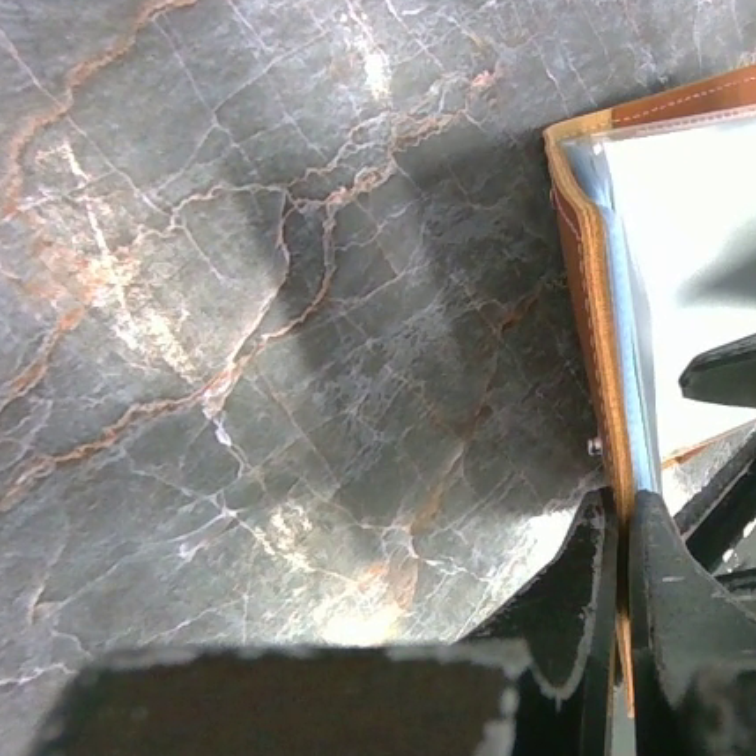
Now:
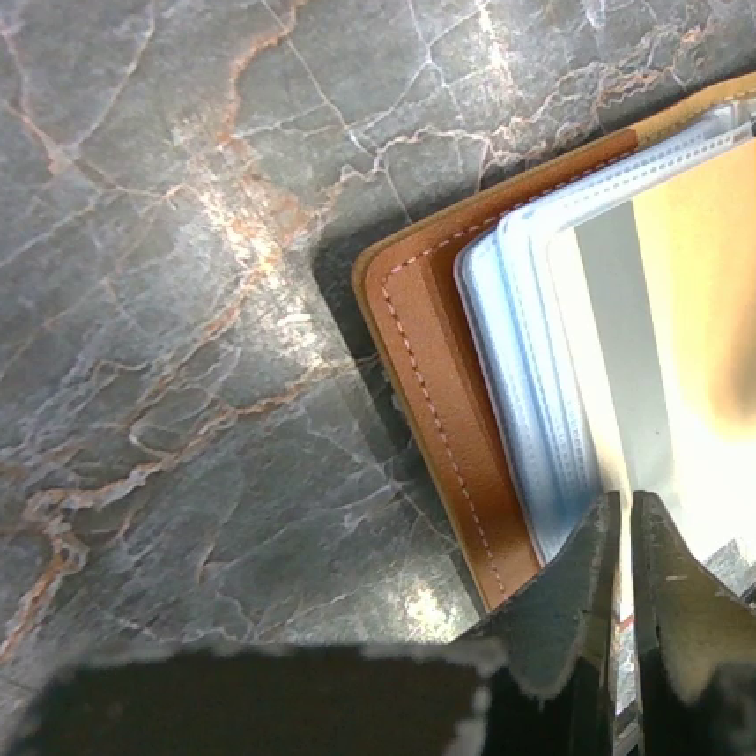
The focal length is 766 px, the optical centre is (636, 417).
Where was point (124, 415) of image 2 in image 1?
out of view
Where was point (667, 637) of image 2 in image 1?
on the gripper
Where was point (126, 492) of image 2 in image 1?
out of view
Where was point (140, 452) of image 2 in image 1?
out of view
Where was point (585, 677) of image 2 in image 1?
on the gripper
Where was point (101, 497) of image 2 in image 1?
out of view
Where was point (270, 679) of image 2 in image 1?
on the gripper
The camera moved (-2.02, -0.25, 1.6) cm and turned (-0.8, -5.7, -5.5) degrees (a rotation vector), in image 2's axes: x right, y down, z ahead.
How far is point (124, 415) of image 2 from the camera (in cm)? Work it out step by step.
In image 1: out of view, so can't triangulate
Depth by eye ≈ 9.7 cm
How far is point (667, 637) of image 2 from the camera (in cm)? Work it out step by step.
In image 1: it moves with the camera, so can't triangulate
Depth by eye ≈ 8.0 cm
